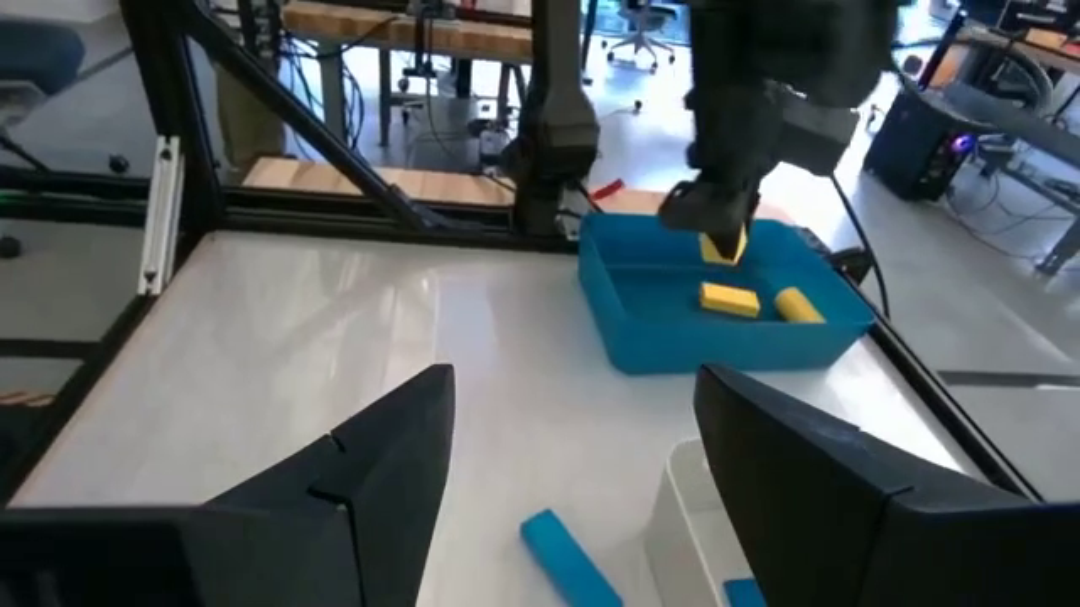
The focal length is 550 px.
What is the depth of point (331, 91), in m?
1.52
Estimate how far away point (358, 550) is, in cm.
6.1
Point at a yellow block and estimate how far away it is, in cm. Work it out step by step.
Pixel: (721, 297)
Opposite edges: (701, 294), (759, 305)
Apparent size = √((759 - 701)² + (305 - 294)²) = 59 px
True size ≈ 6.2 cm
Depth = focal length × true size / apparent size = 550 × 6.2 / 59 = 57.8 cm
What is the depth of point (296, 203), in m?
0.61
